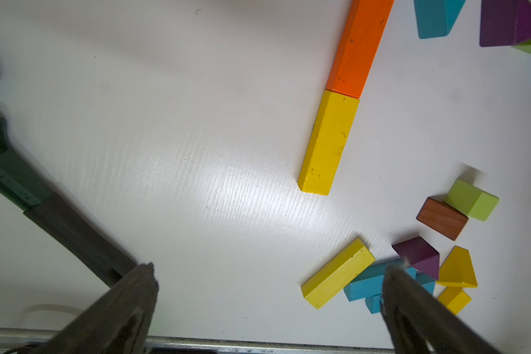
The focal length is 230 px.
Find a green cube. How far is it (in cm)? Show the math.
Position in the image: (471, 201)
Edges: (465, 214), (477, 188)
Span in pixels = sqrt((477 - 465)**2 + (214 - 188)**2) = 29 px
Physical span ~ 3.0 cm
Distance from the camera = focal length * physical span / span in pixels = 230 * 3.0 / 29 = 23.8 cm
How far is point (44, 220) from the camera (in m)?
0.182
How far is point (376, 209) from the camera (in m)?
0.262
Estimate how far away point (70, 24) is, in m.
0.161
